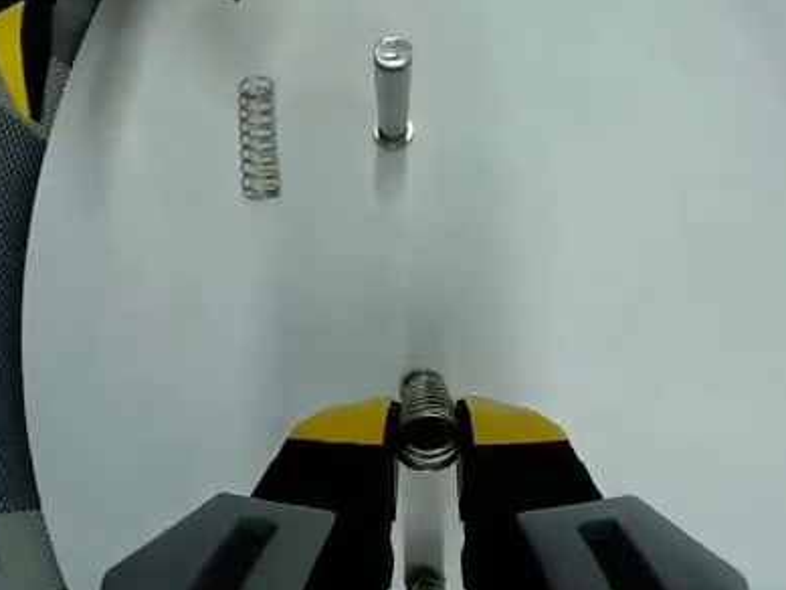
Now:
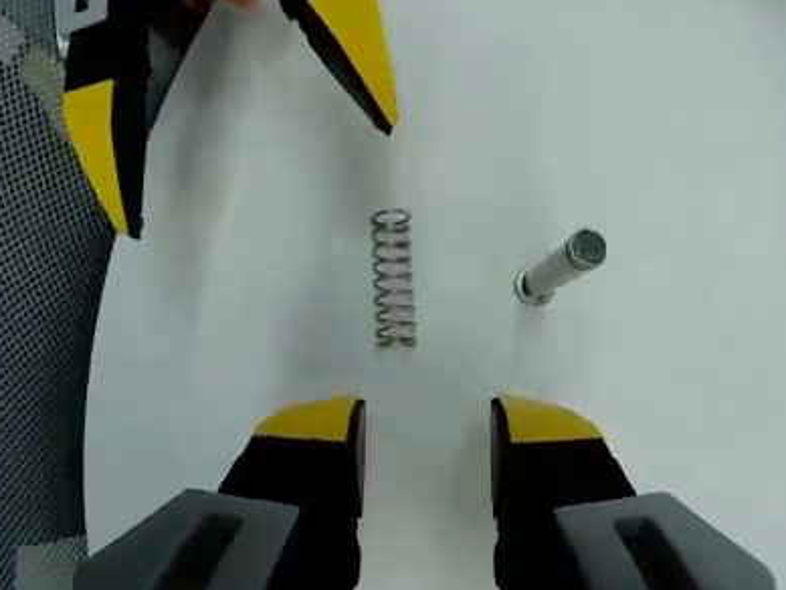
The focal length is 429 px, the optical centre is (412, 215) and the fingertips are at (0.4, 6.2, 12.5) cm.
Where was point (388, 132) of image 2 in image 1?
out of view
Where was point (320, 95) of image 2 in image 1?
[209, 9]
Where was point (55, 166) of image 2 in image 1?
[1, 131]
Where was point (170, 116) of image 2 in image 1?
[89, 52]
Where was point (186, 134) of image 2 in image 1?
[101, 62]
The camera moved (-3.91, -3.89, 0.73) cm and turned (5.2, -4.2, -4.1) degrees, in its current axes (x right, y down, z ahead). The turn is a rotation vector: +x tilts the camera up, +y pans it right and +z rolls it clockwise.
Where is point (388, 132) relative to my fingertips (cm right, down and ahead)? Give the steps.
Same point in image 1: out of view, so can't triangulate
Depth ≈ 13.2 cm
Right of the camera = (x − centre x) × depth ÷ focal length = (388 − 412) × 13.2 ÷ 429 = -0.7 cm
Down from the camera = (y − centre y) × depth ÷ focal length = (132 − 215) × 13.2 ÷ 429 = -2.6 cm
Offset = (right, down, depth) − fingertips = (-0.7, -2.6, 13.2) − (0.4, 6.2, 12.5) = (-1.1, -8.8, 0.7) cm
Between the fingers? no
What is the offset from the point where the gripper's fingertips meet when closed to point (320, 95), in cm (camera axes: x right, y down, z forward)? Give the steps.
Same point in image 1: (209, 9)
Lens distortion: too large to triangulate
Depth ≈ 20.0 cm
Right of the camera ≈ -4.5 cm
Down from the camera ≈ -5.8 cm
Offset = (right, down, depth) − fingertips = (-4.5, -5.8, 20.0) − (0.4, 6.2, 12.5) = (-4.9, -12.0, 7.5) cm
Between the fingers? no
